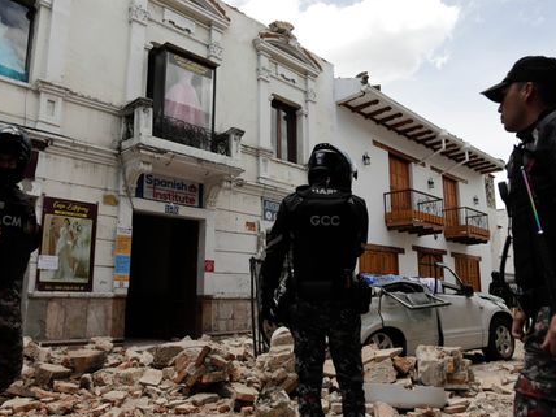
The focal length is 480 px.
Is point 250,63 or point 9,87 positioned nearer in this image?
point 9,87

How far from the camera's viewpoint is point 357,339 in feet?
9.29

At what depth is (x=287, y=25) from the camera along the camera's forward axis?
550 inches

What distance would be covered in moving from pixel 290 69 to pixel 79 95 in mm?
6475

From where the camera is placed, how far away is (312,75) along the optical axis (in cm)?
1460

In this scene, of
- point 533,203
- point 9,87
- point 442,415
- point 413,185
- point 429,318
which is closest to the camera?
point 533,203

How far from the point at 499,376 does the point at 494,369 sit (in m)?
0.66

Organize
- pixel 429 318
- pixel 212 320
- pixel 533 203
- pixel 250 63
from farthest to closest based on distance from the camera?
1. pixel 250 63
2. pixel 212 320
3. pixel 429 318
4. pixel 533 203

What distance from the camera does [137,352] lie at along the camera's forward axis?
744 cm

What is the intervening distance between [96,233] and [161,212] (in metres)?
1.51

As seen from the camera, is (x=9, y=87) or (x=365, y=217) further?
(x=9, y=87)

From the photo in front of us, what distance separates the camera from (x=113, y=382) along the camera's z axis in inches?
217

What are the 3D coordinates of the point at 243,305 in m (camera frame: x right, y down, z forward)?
(-0.82, 2.36, 11.62)

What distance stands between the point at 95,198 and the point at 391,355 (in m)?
6.64

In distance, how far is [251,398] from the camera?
4579 millimetres

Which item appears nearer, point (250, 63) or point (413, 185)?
point (250, 63)

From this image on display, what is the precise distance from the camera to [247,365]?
6.51 m

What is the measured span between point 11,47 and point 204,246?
17.9ft

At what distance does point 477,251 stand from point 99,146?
16.6 m

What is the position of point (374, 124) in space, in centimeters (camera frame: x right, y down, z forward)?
(341, -296, 1668)

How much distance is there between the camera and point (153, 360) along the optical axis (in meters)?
6.30

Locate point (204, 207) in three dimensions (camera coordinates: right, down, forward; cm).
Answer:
(-170, -3, 1126)

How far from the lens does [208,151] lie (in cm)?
1094
